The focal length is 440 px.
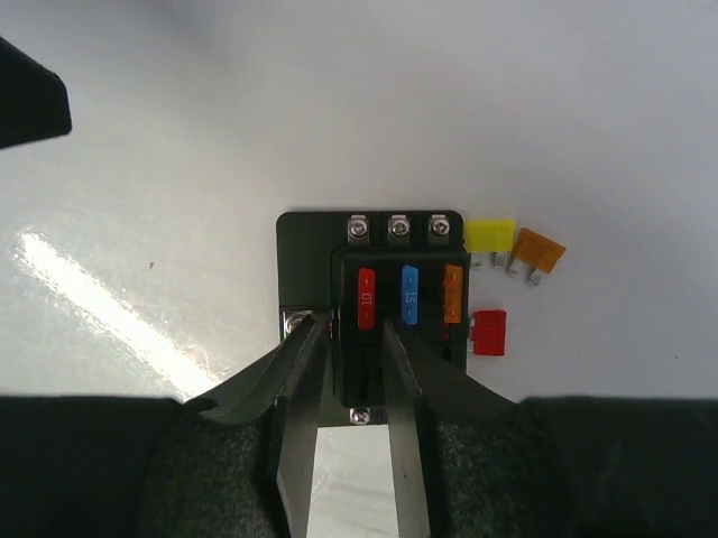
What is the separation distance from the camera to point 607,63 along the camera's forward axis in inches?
6.52

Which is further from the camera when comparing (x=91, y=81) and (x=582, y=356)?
(x=582, y=356)

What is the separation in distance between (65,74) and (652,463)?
191 mm

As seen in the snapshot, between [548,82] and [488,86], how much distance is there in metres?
0.02

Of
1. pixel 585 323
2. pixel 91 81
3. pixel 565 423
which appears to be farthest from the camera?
pixel 585 323

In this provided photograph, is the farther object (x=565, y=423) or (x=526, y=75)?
(x=526, y=75)

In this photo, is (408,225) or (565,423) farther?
(408,225)

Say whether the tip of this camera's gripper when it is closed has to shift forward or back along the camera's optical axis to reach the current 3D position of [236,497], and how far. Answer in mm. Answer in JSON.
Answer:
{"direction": "back", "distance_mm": 94}

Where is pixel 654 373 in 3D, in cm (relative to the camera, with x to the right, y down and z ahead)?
(12.7, 4.4, 18.9)

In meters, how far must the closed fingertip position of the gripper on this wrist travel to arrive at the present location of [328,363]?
0.02

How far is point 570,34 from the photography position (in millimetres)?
163

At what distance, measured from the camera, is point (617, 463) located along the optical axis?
0.03 meters

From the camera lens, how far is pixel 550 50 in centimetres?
16.3

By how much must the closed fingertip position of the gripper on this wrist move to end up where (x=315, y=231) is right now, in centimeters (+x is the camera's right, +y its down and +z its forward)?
(-1.1, -3.3, 1.3)

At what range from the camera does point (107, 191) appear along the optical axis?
15.8 cm

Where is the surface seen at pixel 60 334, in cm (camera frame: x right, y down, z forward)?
(-11.5, 2.4, 16.5)

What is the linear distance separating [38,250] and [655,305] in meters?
0.24

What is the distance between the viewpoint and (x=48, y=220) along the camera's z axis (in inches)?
6.23

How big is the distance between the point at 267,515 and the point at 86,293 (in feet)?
0.44

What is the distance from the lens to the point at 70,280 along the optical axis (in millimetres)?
162

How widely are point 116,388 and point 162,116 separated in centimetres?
10.5

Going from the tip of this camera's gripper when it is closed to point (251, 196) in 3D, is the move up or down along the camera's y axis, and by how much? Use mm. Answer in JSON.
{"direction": "up", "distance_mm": 46}

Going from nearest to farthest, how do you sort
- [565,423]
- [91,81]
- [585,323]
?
1. [565,423]
2. [91,81]
3. [585,323]

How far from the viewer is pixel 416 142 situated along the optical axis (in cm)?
16.5

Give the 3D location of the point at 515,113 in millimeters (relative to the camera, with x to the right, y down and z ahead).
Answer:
(58, -60, 166)

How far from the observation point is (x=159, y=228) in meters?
0.16

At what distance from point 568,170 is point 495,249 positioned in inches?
1.66
